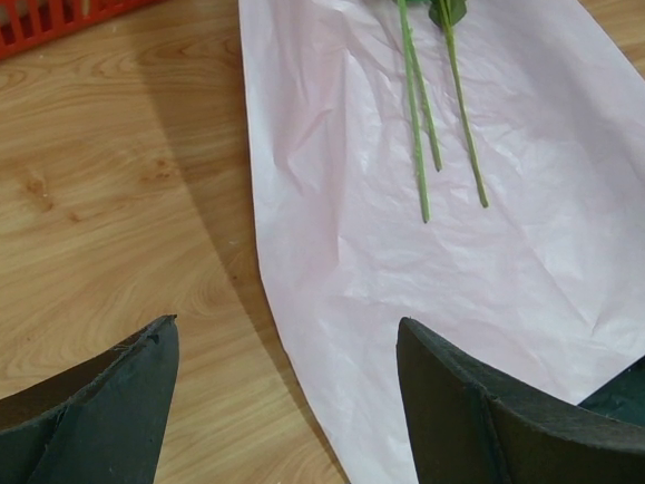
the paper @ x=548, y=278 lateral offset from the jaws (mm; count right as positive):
+239
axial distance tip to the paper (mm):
192
